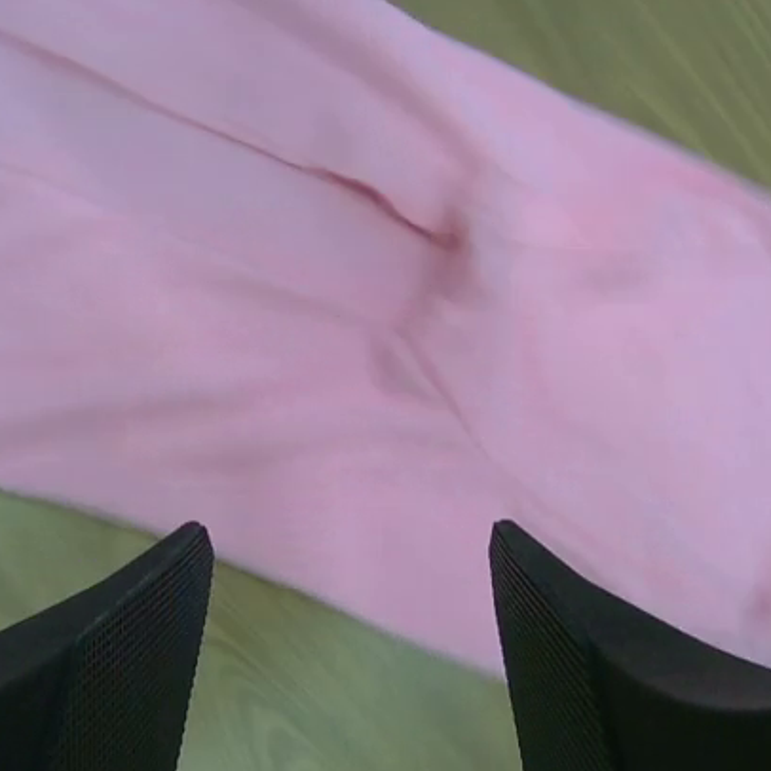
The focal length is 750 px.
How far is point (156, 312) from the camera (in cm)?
28.6
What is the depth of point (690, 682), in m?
0.072
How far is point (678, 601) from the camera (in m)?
0.310
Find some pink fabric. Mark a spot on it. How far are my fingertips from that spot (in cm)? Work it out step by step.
Where the fingertips would meet: pixel (347, 539), depth ≈ 14.9 cm
Pink fabric: pixel (245, 257), depth ≈ 29.3 cm
Ahead = object depth − fingertip depth = 29.3 − 14.9 = 14.4 cm
Right of the fingertips ≈ -4.5 cm
Down from the fingertips ≈ -9.1 cm
Distance = √(ahead² + right² + down²) = √(14.4² + (-4.5)² + (-9.1)²) = 17.6 cm
